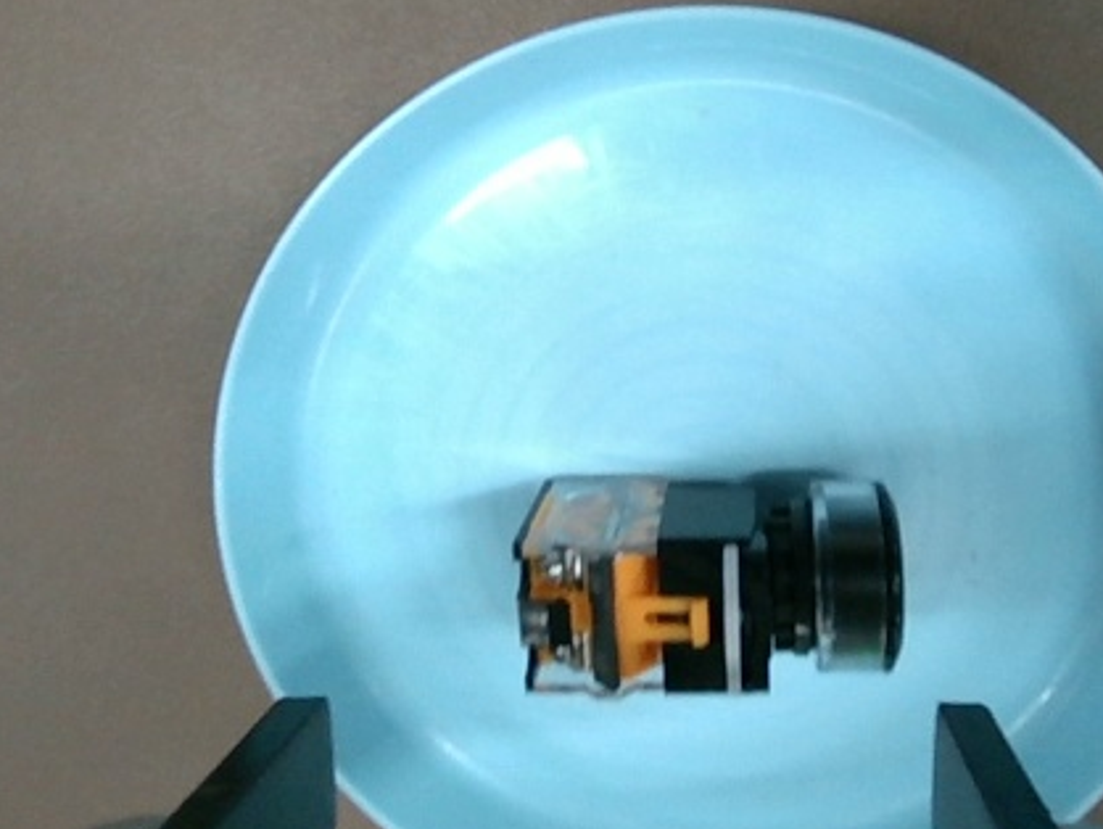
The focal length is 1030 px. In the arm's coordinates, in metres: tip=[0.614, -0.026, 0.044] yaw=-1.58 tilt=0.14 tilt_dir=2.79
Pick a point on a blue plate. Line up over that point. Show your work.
Blue plate: at (716, 320)
Spot straight below the gripper: (642, 704)
Offset right in the picture: about 0.013 m
Offset up in the picture: about 0.064 m
Picture right, in the arm's axes = (cos(yaw), sin(yaw)) = (cos(-1.58), sin(-1.58)) = (-0.009, -1.000)
Picture up, in the arm's axes = (-sin(yaw), cos(yaw)) = (1.000, -0.009)
Move = offset right * picture right + offset up * picture up = 0.013 * (-0.009, -1.000) + 0.064 * (1.000, -0.009) = (0.064, -0.014) m
Target = tip + move = (0.614, -0.026) + (0.064, -0.014) = (0.678, -0.040) m
Length of the move = sqrt(0.064^2 + (-0.014)^2) = 0.066 m
Lined up already (within 0.02 m)? 0.066 >= 0.02, so no
